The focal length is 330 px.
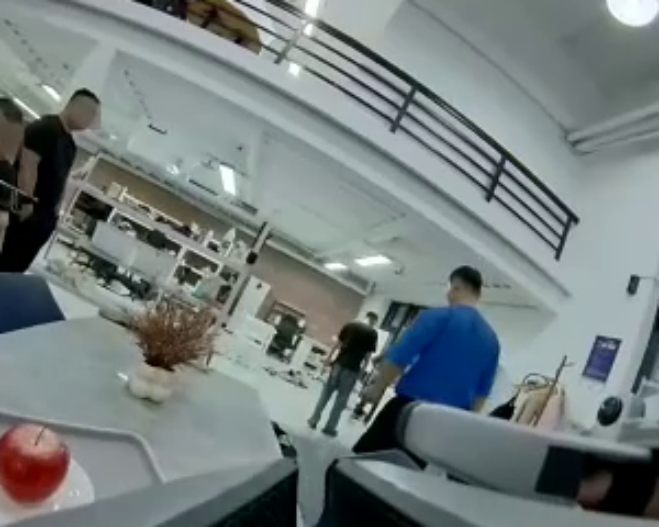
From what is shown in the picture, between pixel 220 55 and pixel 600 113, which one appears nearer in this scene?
pixel 220 55

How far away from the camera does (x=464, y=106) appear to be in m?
3.52

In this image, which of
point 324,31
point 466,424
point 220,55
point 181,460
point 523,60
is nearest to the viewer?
point 466,424

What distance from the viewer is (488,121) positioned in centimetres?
360.4

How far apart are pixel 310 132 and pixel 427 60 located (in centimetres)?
186.1

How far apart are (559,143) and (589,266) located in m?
1.74

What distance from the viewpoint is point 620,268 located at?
2921 mm

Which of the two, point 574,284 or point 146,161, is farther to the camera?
point 574,284

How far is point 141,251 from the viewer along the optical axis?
8.032 feet

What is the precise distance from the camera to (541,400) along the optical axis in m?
2.48

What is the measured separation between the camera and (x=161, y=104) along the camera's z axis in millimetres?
3721

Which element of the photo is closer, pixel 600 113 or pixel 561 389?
pixel 561 389

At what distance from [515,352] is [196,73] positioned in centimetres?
449.3

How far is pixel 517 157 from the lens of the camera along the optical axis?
367.3cm

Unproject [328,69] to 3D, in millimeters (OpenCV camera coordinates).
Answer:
(2, -1902, 3058)

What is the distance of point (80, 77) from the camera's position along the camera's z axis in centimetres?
226.4

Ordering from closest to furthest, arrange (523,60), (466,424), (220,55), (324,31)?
(466,424) → (220,55) → (324,31) → (523,60)

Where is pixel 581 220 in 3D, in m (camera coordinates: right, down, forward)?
(3.200, -0.614, 3.729)

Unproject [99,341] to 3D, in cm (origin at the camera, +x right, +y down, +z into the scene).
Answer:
(-63.5, 20.4, 78.5)

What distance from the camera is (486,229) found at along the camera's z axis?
3.24 meters

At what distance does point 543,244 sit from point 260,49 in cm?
378.6

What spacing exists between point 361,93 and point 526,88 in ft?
7.79

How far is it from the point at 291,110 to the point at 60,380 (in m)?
2.71
